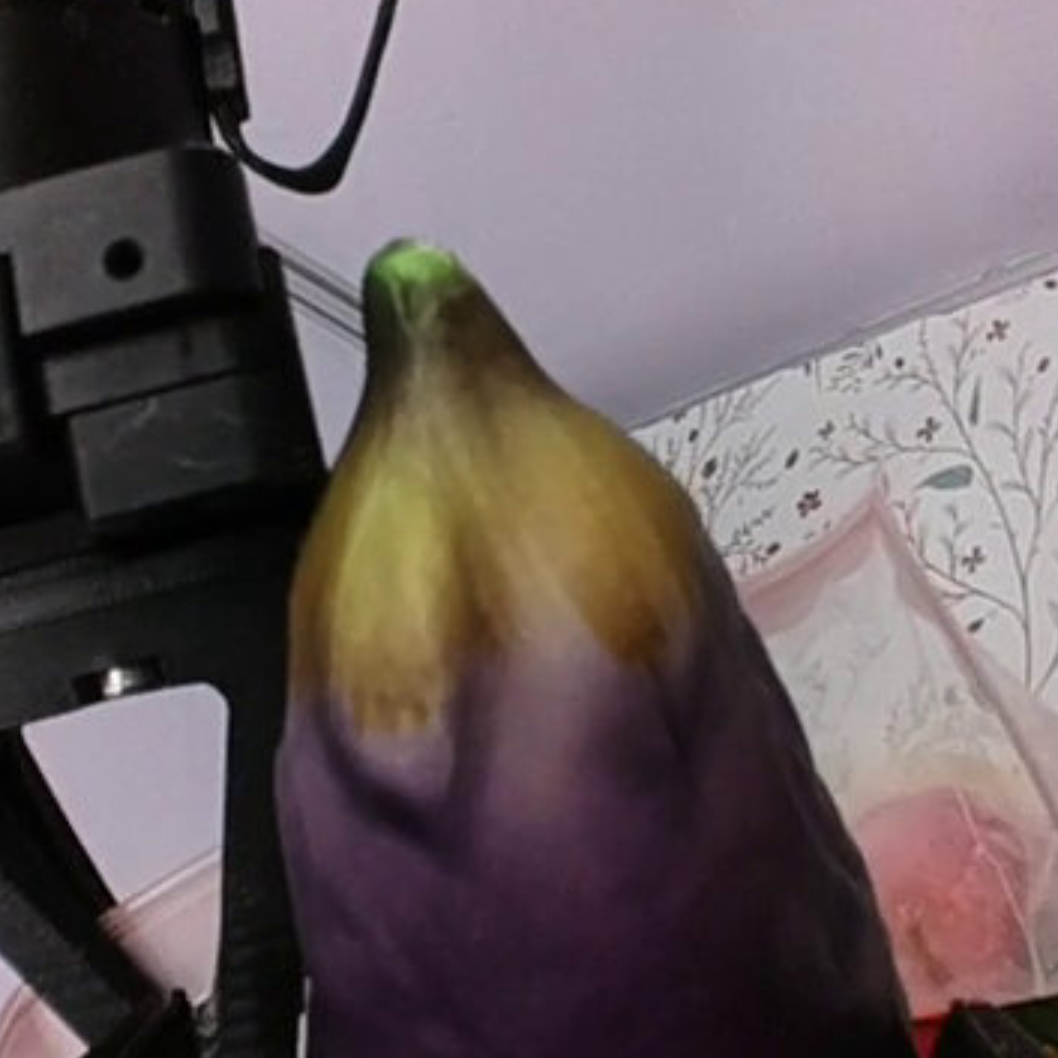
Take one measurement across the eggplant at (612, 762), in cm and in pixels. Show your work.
True size ≈ 4.4 cm
Opposite edges: (276, 789), (808, 747)
Apparent size = √((808 - 276)² + (789 - 747)²) = 534 px
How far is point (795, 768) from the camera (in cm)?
8.1
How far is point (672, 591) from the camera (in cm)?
7.4
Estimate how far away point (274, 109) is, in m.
0.606
